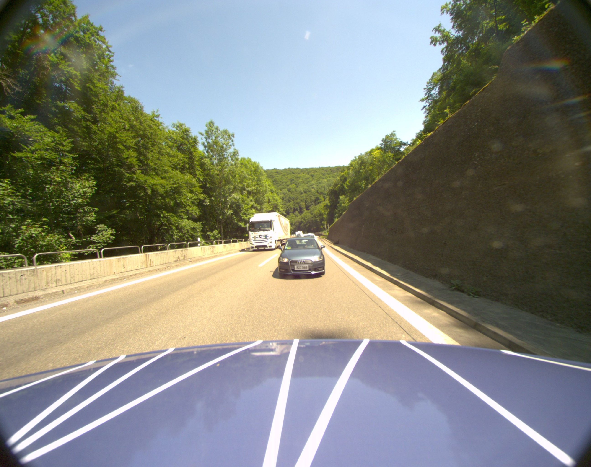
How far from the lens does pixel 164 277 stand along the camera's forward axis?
29.2 feet

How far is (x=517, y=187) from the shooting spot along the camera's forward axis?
3.88m

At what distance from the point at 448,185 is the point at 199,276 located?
9530 mm

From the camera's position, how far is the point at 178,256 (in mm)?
12739

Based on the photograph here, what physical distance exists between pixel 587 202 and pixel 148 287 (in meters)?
10.4

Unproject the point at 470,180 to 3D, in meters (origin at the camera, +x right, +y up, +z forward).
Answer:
(4.28, 1.35, 5.11)

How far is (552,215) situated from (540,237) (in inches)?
14.1

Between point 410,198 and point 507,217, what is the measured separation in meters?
4.38

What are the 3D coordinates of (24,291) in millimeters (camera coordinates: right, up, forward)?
(-7588, -1551, 5795)

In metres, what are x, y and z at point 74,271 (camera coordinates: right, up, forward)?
(-7.57, -1.22, 7.08)

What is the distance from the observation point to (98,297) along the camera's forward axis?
621 centimetres

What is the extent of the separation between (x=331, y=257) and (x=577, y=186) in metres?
11.2

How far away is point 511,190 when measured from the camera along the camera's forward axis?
156 inches

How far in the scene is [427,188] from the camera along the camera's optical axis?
23.0ft

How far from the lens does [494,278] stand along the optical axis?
3.84m

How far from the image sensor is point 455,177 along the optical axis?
568cm

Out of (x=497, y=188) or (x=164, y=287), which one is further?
(x=164, y=287)

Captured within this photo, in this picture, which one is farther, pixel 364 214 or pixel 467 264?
pixel 364 214

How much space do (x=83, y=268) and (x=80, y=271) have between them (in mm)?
122

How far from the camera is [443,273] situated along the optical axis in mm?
5219

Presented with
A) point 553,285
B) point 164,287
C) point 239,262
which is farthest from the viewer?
point 239,262

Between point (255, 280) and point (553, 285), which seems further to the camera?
point (255, 280)

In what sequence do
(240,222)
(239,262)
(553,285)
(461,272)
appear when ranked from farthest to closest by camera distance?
(240,222)
(239,262)
(461,272)
(553,285)
